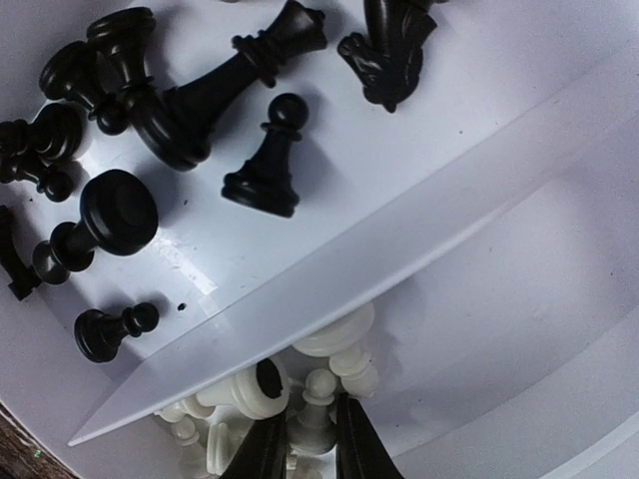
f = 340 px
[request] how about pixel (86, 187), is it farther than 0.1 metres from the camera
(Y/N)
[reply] N
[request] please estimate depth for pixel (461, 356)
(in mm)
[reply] About 86 millimetres
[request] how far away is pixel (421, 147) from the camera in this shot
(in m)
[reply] About 0.068 metres
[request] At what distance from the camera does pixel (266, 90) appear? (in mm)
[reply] About 65 millimetres
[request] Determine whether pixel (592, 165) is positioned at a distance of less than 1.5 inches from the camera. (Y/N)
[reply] N
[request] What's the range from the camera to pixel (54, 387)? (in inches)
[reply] About 2.9 inches
